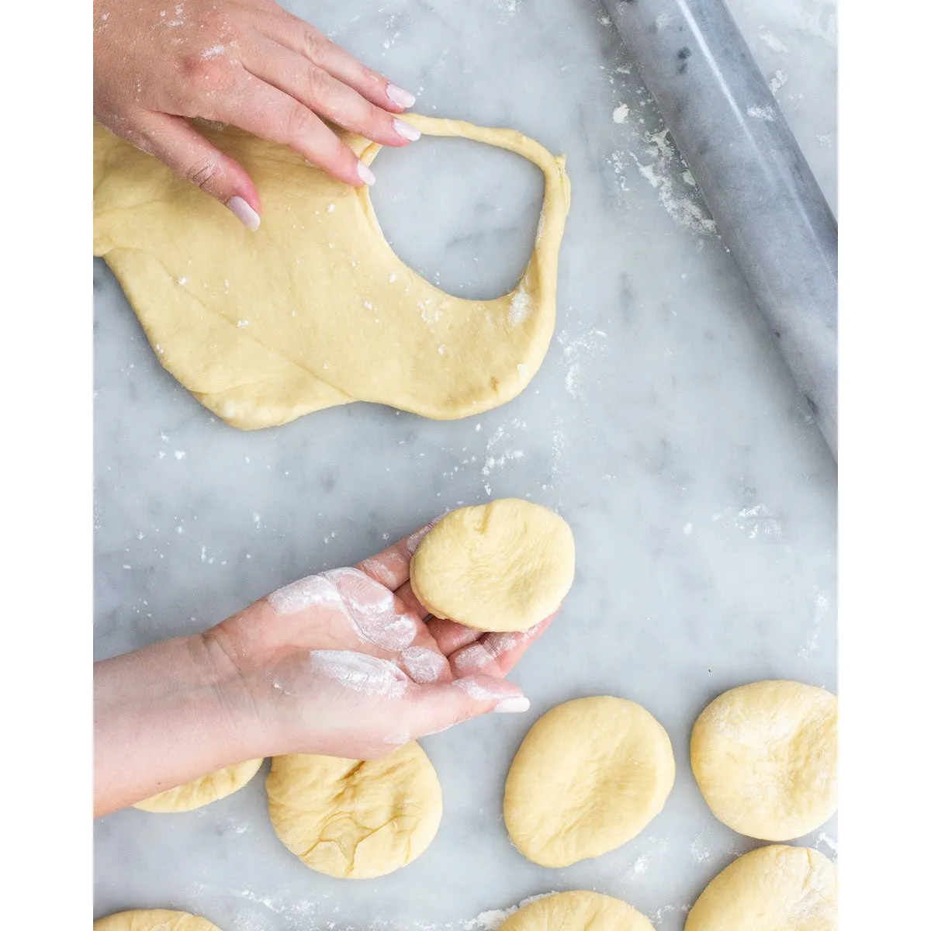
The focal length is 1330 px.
the dough ball @ (355, 811) range from camera:
0.653 m
3D distance between the spot at pixel (118, 177) and the dough ball @ (355, 811):
0.333 m
estimated depth of the spot at pixel (766, 417):
0.667 m
distance camera to the spot at pixel (118, 177):
0.654 m
the spot at pixel (420, 596) distance to camera:
0.641 m
the spot at pixel (353, 510) range from camera:
0.669 m
